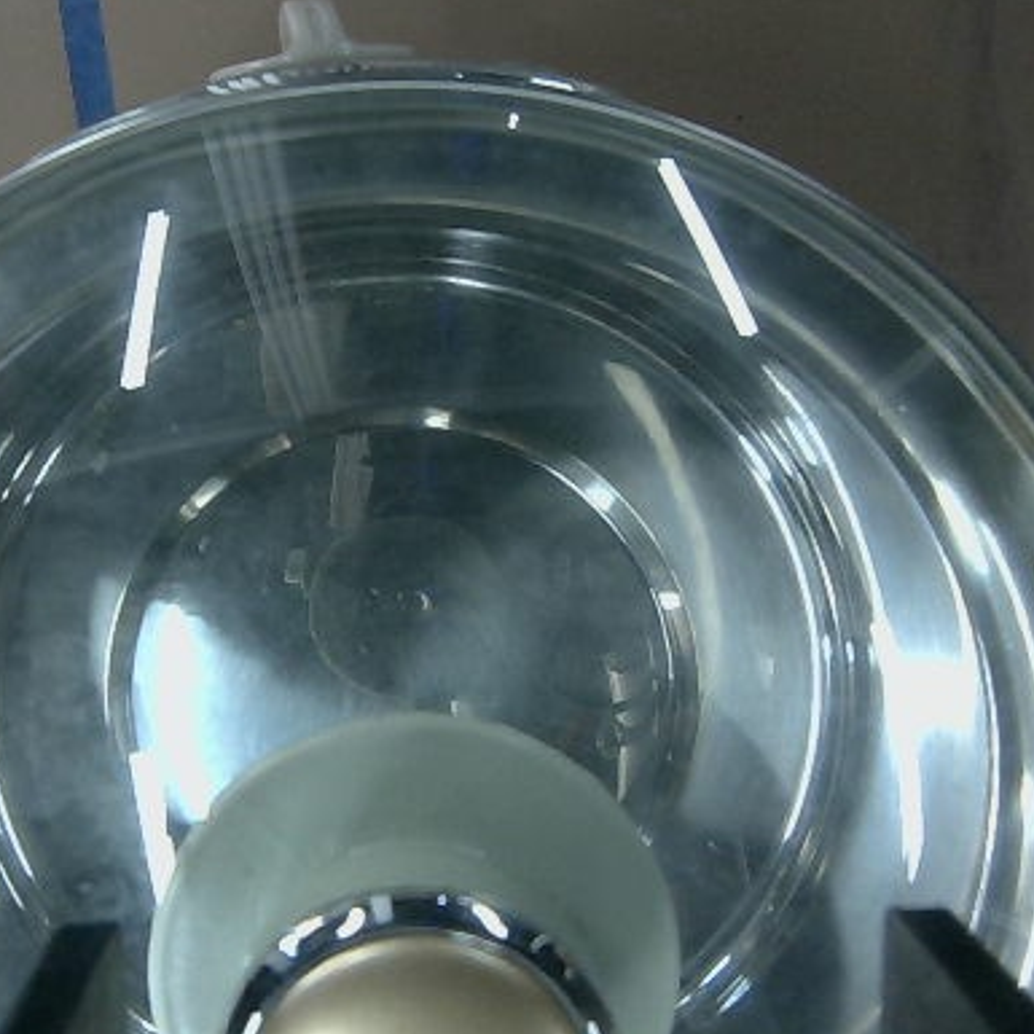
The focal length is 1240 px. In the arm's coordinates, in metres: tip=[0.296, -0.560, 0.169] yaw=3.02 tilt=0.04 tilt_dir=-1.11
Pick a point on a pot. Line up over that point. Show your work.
Pot: pixel (331, 514)
Where the gripper would land: (495, 939)
Error right in the picture ≈ -0.029 m
Error up in the picture ≈ 0.047 m
Picture right, in the arm's axes = (cos(yaw), sin(yaw)) = (cos(3.02), sin(3.02)) = (-0.993, 0.121)
Picture up, in the arm's axes = (-sin(yaw), cos(yaw)) = (-0.121, -0.993)
Move = error right × picture right + error up × picture up = -0.029 × (-0.993, 0.121) + 0.047 × (-0.121, -0.993) = (0.023, -0.050) m
Target = tip + move = (0.296, -0.560) + (0.023, -0.050) = (0.319, -0.610) m
Length of the move = √(0.023² + (-0.050)²) = 0.055 m
Already lined up (within 0.02 m)? 0.055 ≥ 0.02, so no
